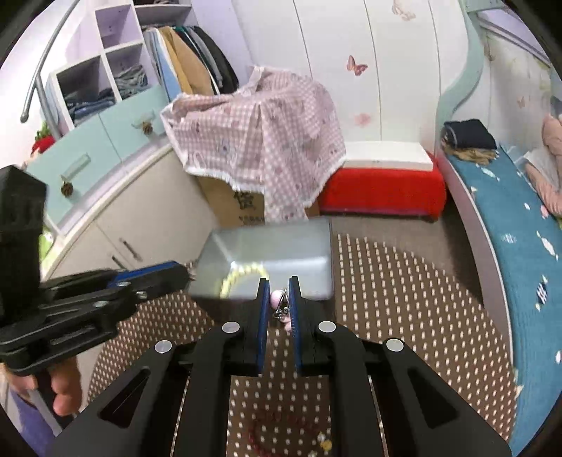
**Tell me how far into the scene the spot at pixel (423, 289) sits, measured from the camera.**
0.201 m

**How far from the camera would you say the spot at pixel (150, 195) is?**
0.734 m

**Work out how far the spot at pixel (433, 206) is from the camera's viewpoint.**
1.015 m

